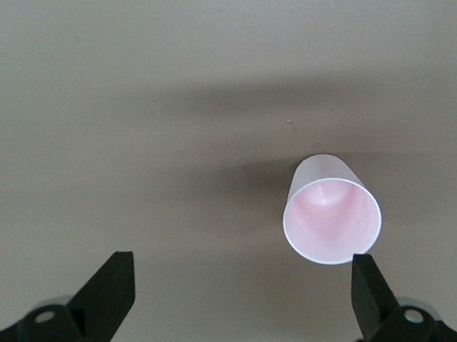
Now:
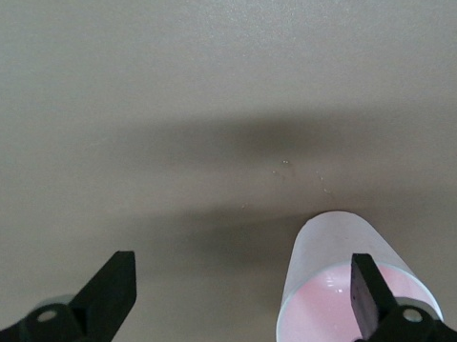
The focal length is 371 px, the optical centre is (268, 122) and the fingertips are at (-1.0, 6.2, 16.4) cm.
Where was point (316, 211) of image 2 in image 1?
[308, 154]
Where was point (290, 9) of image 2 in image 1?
out of view
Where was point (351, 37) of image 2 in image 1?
[333, 17]
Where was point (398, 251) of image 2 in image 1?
[366, 182]
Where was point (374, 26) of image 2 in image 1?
[350, 9]
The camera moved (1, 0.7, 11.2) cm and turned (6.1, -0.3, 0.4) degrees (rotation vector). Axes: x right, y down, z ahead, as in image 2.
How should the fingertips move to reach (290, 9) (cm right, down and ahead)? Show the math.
Same point in image 1: out of view, so can't triangulate
Estimated depth ≈ 22.5 cm
Right of the camera = (x − centre x) × depth / focal length = (290 − 268) × 22.5 / 371 = 1.3 cm
Down from the camera = (y − centre y) × depth / focal length = (9 − 122) × 22.5 / 371 = -6.9 cm
From the fingertips = (right, down, depth) − fingertips = (1.3, -6.9, 22.5) − (-1.0, 6.2, 16.4) = (2.3, -13.1, 6.1) cm
Would the fingertips close on that exact spot? no
